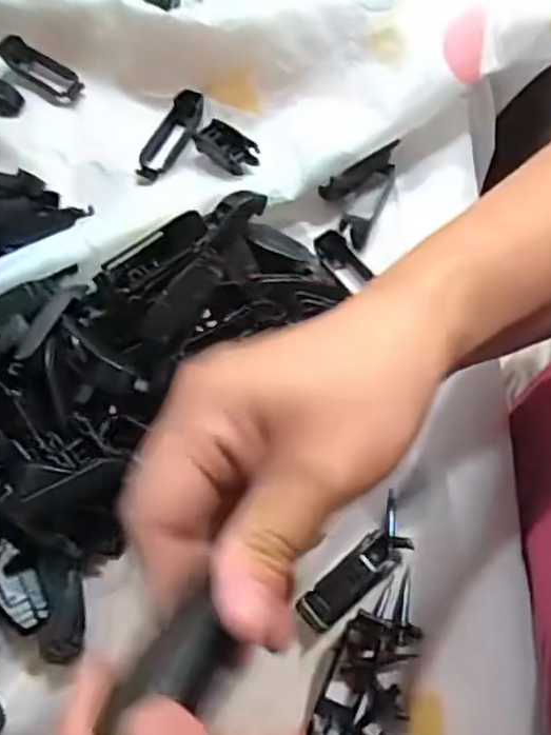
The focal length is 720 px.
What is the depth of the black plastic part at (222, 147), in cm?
38.7
